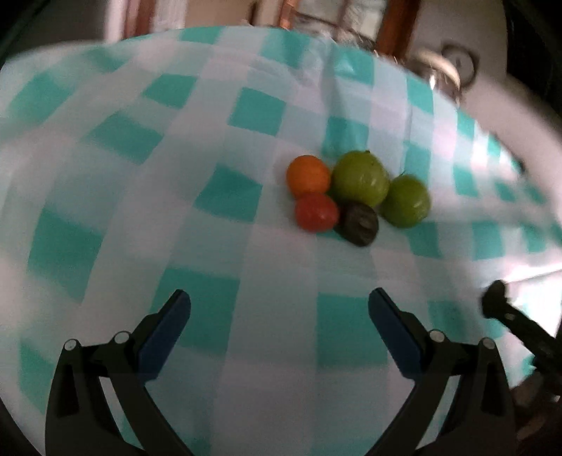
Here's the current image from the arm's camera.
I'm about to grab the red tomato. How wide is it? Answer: Roughly 3.9 centimetres.
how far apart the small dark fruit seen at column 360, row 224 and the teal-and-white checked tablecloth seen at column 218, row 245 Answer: Roughly 12.2 centimetres.
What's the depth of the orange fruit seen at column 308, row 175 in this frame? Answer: Roughly 19.2 centimetres.
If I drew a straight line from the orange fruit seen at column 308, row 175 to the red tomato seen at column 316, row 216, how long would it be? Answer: Roughly 4.2 centimetres.
